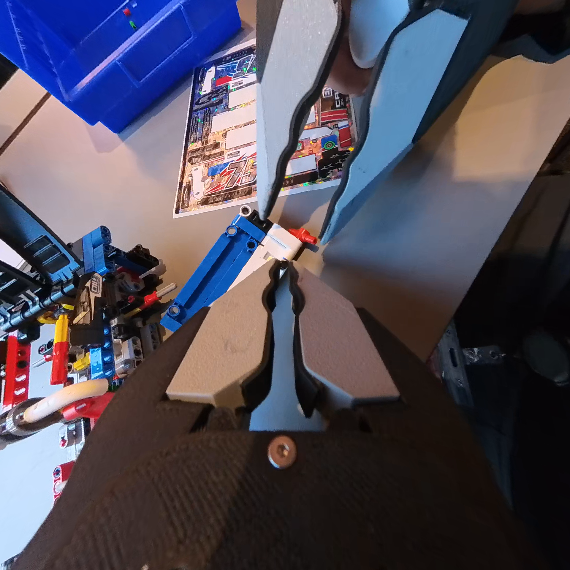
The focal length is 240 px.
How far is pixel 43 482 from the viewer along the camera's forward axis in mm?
173

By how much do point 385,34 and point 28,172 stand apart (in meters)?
0.427

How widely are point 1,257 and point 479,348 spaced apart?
479mm

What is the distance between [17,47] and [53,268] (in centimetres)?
23.4

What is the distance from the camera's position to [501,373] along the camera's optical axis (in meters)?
0.170

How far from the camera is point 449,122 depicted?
16.2cm

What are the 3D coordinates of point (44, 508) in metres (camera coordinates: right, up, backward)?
(-0.168, -0.156, -0.167)

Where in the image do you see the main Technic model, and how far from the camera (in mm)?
(92,308), 131 mm

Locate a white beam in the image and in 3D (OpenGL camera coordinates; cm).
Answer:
[283,243], at (-0.1, 2.7, -15.6)

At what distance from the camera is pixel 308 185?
0.591 ft

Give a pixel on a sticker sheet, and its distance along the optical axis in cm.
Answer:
(222, 139), 22.3 cm

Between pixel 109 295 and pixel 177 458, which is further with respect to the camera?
pixel 109 295

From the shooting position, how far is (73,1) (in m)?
0.342

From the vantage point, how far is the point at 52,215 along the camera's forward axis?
10.46 inches

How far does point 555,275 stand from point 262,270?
0.205 metres

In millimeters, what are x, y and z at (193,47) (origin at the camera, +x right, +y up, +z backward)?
(-94, 245, -246)

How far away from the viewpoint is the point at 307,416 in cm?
13.1

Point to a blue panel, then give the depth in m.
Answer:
[213,277], 0.155 m

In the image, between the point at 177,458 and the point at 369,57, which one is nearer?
the point at 177,458

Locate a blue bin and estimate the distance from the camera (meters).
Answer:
[108, 61], 0.218 meters

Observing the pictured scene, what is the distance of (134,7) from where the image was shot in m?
0.355

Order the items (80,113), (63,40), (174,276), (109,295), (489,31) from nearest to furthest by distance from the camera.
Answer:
(489,31), (109,295), (174,276), (80,113), (63,40)

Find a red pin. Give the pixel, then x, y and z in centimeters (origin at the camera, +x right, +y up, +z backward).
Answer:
(303,236), at (1.3, 3.3, -16.0)
